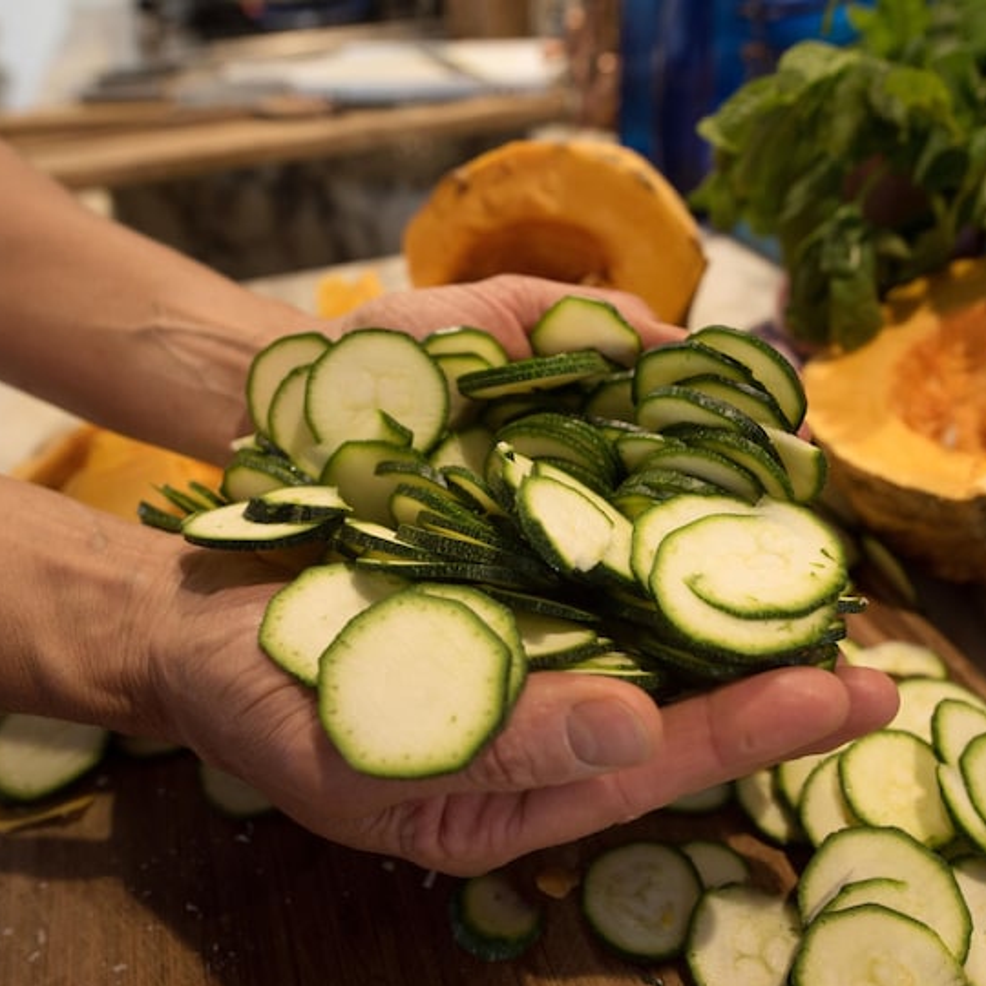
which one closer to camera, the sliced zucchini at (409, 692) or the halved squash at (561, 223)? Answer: the sliced zucchini
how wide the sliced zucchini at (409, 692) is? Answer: 2.0 inches
